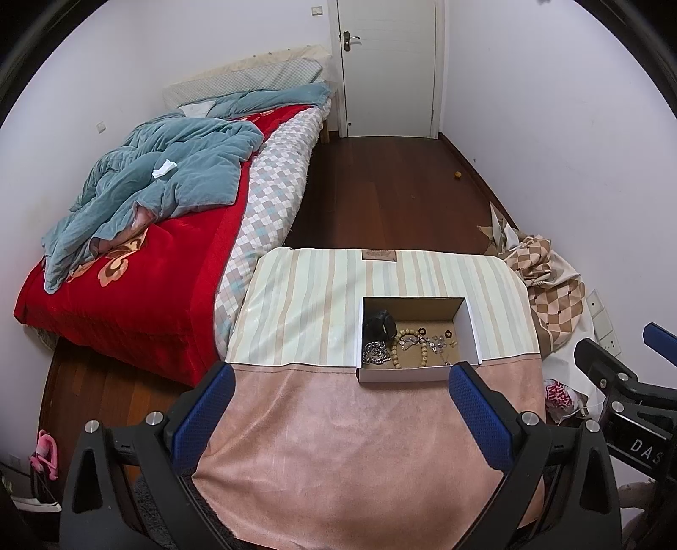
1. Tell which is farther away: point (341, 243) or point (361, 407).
Point (341, 243)
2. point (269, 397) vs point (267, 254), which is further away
Point (267, 254)
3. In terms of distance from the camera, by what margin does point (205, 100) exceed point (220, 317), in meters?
1.15 m
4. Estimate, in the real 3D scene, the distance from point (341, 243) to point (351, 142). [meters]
1.34 m
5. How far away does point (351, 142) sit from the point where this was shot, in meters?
2.05 m
